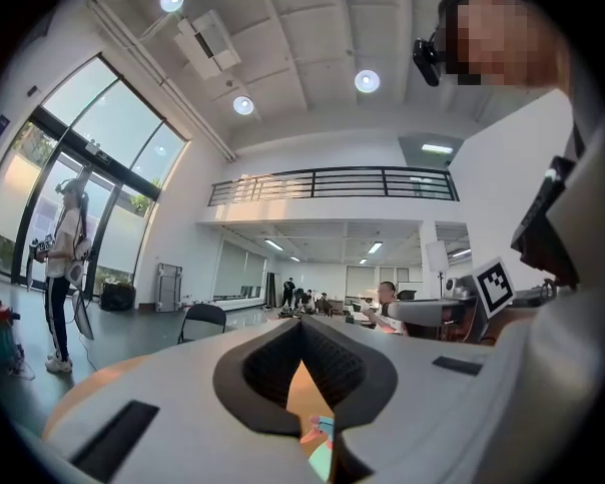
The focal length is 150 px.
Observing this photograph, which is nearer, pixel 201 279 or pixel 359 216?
pixel 359 216

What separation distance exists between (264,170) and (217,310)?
11.283 feet

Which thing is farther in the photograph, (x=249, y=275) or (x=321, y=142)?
(x=249, y=275)

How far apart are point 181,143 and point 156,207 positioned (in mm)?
1934

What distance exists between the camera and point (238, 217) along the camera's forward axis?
3.116 meters

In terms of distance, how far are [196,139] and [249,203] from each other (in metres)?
2.573

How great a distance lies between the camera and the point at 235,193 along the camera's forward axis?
367.8 cm

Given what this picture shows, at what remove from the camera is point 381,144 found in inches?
120.89

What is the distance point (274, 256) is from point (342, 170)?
5.048m

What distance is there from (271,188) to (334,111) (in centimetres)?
284.3

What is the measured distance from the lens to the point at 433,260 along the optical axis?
1.609 m

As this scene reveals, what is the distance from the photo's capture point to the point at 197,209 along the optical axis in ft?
11.534

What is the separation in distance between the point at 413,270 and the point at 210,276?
805.3 centimetres

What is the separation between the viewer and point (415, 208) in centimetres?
230.6

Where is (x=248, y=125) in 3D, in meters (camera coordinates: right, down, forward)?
(-1.713, -3.802, 4.080)

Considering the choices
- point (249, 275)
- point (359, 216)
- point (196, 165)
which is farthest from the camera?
point (249, 275)

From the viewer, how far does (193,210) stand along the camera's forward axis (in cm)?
339.3

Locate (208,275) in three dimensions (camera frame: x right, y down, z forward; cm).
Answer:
(-273.6, 97.1, 395.5)

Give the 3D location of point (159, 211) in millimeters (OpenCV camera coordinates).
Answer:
(-3107, -669, 2530)

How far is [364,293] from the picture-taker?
6.269 meters

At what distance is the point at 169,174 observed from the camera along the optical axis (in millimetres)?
2705

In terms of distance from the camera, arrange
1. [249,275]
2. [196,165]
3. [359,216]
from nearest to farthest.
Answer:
[359,216] → [196,165] → [249,275]
